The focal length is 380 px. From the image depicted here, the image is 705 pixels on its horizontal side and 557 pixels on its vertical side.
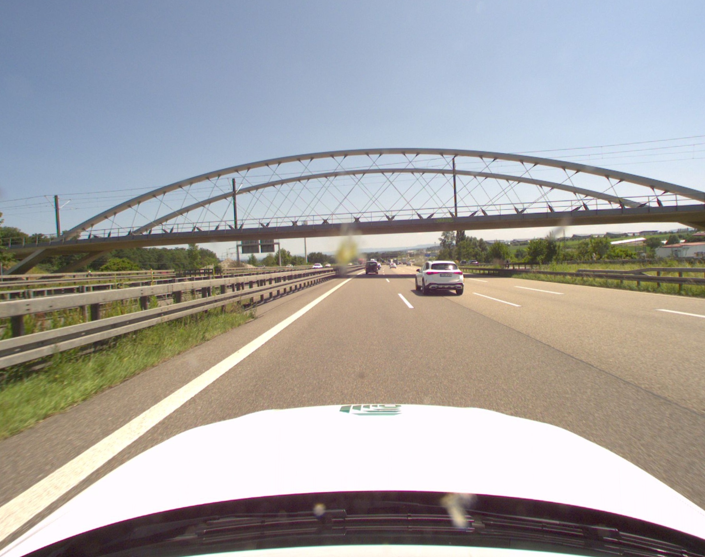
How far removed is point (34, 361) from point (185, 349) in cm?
231

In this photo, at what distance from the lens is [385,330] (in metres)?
8.52

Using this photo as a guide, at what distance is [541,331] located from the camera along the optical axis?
26.2 feet

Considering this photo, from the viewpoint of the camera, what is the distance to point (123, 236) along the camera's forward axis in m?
49.8

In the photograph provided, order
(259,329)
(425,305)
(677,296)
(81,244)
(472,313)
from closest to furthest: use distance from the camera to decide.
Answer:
1. (259,329)
2. (472,313)
3. (425,305)
4. (677,296)
5. (81,244)

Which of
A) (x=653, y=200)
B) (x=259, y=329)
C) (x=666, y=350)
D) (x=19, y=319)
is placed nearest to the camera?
(x=19, y=319)

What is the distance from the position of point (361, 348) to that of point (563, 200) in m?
37.2

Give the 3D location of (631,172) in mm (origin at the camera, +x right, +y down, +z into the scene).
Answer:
(26802, -10021, 34952)

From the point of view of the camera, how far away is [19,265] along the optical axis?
5496 centimetres

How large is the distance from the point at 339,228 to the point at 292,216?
18.9 ft

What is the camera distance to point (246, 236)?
49.6m

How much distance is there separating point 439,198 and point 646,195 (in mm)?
19280

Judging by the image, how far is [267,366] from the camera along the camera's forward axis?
584 centimetres

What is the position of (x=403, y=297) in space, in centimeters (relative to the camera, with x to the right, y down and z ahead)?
(224, 82, 1637)

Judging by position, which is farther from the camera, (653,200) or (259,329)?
(653,200)

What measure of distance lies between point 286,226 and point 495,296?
3129cm

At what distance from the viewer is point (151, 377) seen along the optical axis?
5371 millimetres

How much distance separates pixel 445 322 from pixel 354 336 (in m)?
2.80

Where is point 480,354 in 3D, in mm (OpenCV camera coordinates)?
(2098, 1211, 6142)

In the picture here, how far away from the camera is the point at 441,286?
627 inches

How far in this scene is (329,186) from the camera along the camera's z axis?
5321 cm

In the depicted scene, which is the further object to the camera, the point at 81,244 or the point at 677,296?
the point at 81,244

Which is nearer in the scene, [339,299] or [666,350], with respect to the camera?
[666,350]
